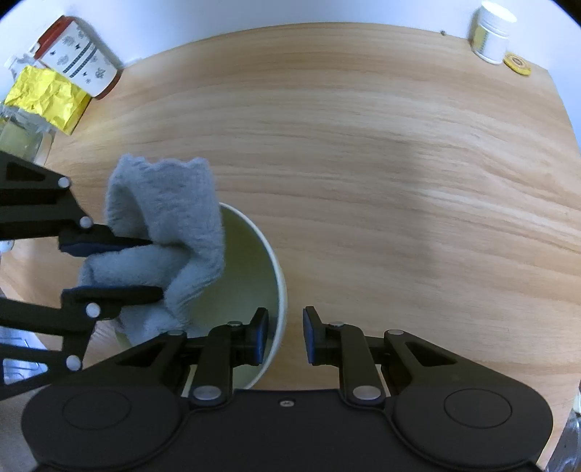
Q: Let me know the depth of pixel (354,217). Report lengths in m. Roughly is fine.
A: 0.20 m from the camera.
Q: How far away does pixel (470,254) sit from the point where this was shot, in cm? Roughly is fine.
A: The camera is 17 cm from pixel (470,254).
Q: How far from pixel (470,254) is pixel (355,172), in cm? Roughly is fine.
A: Roughly 11 cm in a straight line.
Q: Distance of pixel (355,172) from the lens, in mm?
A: That's 206 mm.
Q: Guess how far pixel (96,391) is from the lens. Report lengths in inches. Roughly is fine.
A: The camera is 2 in from pixel (96,391).
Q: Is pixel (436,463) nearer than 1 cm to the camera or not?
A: no
